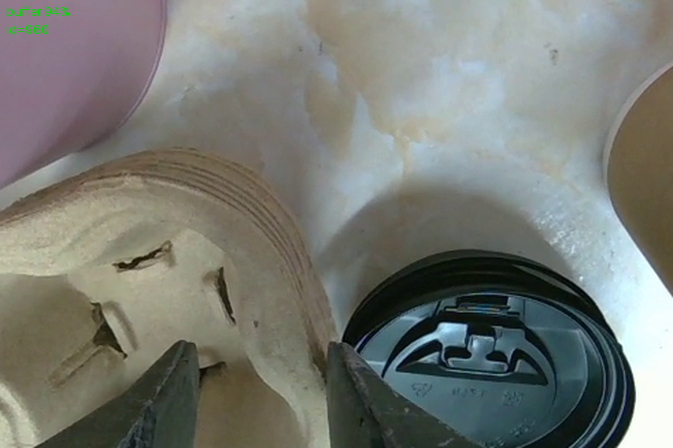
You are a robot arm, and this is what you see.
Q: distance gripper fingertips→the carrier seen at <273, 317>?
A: 1.2 cm.
